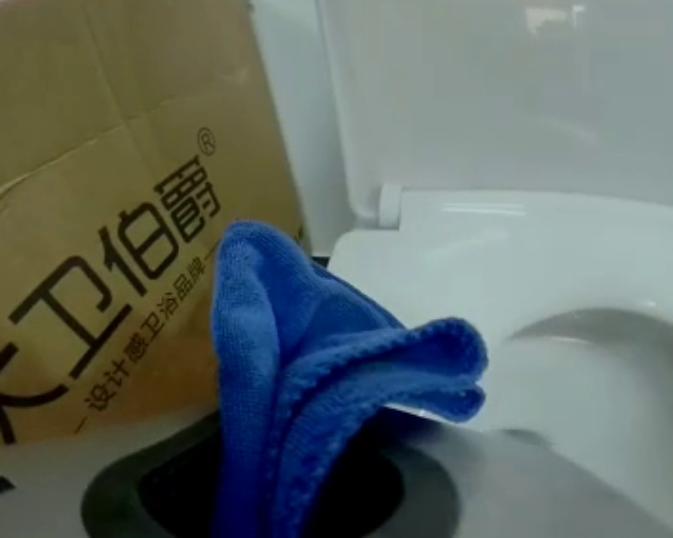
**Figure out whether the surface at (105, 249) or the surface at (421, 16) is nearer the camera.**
The surface at (421, 16)

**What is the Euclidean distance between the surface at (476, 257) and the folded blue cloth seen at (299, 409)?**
0.142 metres

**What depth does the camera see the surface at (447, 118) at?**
0.169 metres

